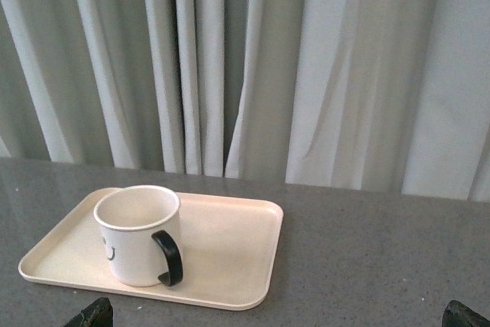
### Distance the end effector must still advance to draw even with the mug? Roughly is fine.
Around 27 centimeters forward.

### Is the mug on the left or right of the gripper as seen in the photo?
For the mug, it's left.

